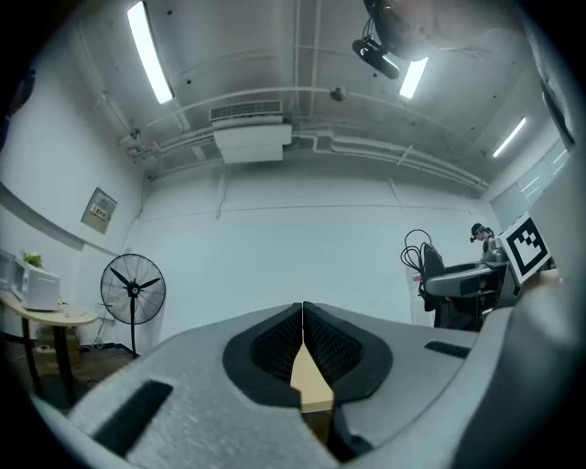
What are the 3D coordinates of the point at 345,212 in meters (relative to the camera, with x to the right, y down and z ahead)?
(0.628, -0.289, 1.702)

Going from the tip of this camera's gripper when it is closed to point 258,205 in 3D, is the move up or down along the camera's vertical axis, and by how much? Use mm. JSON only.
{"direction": "up", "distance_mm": 417}

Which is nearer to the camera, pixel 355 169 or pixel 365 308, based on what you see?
pixel 365 308

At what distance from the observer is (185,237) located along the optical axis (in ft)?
4.835

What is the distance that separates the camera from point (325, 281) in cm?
137.1

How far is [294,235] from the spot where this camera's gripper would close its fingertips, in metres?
1.438

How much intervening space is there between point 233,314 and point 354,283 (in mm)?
1288

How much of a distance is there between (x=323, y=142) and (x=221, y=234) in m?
1.749

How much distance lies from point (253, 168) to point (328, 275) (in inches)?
73.02

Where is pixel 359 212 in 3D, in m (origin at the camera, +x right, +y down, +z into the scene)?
(0.821, -0.283, 1.708)

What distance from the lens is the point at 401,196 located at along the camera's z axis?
1.874m

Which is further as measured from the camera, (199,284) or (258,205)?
(258,205)

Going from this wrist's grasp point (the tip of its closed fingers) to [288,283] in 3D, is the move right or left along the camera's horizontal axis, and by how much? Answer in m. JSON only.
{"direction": "left", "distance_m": 0.085}

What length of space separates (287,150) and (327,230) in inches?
51.26

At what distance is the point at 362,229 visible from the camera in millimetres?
1620

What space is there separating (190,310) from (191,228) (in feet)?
3.218

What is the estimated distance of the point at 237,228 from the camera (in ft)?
5.094

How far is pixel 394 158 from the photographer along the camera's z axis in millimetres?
1649

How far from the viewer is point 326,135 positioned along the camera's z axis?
1.476 meters

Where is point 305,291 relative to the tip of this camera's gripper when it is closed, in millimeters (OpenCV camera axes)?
(81, 521, 1217)

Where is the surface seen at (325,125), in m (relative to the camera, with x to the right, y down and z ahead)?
(0.372, -1.401, 1.495)

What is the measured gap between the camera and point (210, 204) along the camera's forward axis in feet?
5.457

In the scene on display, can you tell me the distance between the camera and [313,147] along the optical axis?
156.3cm

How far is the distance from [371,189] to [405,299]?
157.3 centimetres

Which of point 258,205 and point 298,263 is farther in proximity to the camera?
point 258,205
